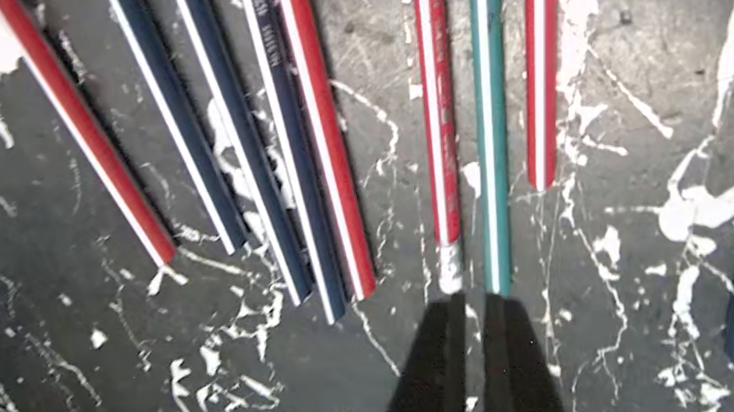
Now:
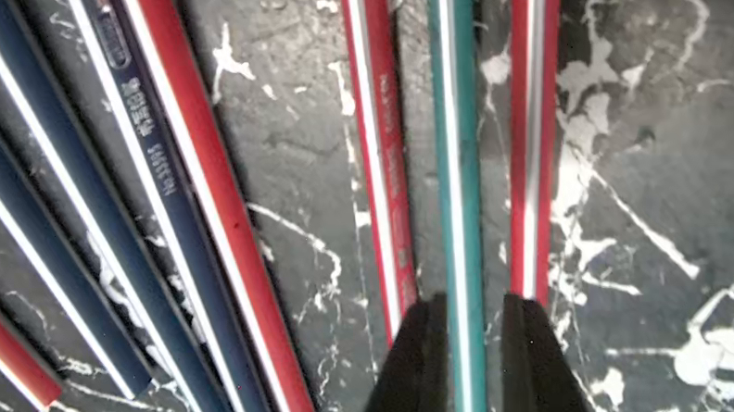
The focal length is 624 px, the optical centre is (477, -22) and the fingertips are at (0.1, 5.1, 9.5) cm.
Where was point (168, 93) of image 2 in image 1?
out of view
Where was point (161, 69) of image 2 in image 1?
out of view
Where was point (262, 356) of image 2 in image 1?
[336, 215]
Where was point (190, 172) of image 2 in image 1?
[291, 51]
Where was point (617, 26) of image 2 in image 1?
out of view
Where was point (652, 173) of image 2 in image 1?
[632, 46]
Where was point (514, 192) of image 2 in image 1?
[528, 65]
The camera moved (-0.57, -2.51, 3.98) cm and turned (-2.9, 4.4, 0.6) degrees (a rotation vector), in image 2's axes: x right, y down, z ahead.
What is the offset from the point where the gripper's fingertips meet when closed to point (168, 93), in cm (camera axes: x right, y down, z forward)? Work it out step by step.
Same point in image 1: out of view, so can't triangulate
Estimated depth ≈ 10.9 cm
Right of the camera = (x - centre x) · depth / focal length = (168 - 477) · 10.9 / 624 = -5.4 cm
Down from the camera = (y - centre y) · depth / focal length = (93 - (-22)) · 10.9 / 624 = 2.0 cm
Offset = (right, down, depth) - fingertips = (-5.4, 2.0, 10.9) - (0.1, 5.1, 9.5) = (-5.5, -3.1, 1.4) cm
Between the fingers? no
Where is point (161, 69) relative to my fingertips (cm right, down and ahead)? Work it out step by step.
Same point in image 1: out of view, so can't triangulate
Estimated depth ≈ 10.7 cm
Right of the camera = (x - centre x) · depth / focal length = (161 - 477) · 10.7 / 624 = -5.4 cm
Down from the camera = (y - centre y) · depth / focal length = (69 - (-22)) · 10.7 / 624 = 1.6 cm
Offset = (right, down, depth) - fingertips = (-5.4, 1.6, 10.7) - (0.1, 5.1, 9.5) = (-5.5, -3.5, 1.2) cm
Between the fingers? no
